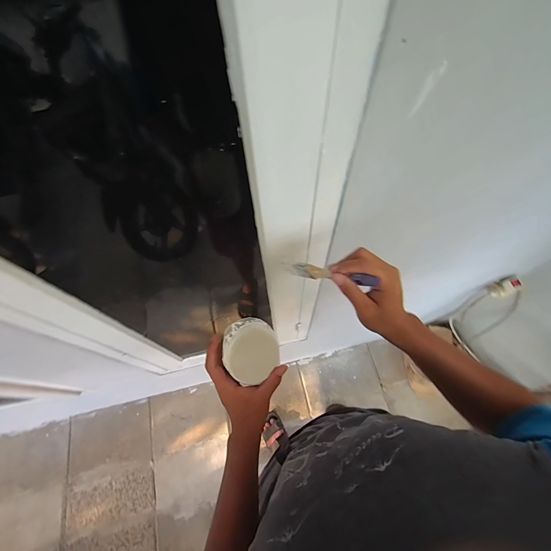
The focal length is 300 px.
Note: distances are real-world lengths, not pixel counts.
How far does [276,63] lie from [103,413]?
1834 mm

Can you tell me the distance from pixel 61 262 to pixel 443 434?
98.94 inches

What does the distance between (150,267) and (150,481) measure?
1139mm

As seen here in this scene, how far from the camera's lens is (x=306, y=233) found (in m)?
0.513

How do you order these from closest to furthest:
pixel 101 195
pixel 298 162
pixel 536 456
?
1. pixel 536 456
2. pixel 298 162
3. pixel 101 195

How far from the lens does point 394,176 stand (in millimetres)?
616

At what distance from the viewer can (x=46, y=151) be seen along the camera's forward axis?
2.091 m

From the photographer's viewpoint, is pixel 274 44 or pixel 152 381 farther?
pixel 152 381

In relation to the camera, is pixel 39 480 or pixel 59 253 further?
pixel 59 253

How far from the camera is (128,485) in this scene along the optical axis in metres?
1.441

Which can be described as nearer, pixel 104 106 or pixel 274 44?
pixel 274 44

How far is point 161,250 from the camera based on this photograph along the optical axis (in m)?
1.832

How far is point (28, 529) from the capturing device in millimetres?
1378

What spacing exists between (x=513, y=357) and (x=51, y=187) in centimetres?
292.5

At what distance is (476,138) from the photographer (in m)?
0.453

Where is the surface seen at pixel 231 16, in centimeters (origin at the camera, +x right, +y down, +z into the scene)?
(-3.3, -19.4, 22.2)

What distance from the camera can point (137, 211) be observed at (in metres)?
1.685

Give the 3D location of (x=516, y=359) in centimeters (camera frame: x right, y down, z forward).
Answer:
(102.6, 35.9, 126.0)

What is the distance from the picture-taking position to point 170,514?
1385 mm

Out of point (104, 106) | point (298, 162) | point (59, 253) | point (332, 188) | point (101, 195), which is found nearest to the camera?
point (298, 162)

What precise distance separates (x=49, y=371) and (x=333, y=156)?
162.2 centimetres

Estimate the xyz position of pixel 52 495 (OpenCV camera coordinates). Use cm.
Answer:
(-108.7, 107.3, 144.0)

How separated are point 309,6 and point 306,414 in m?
1.622
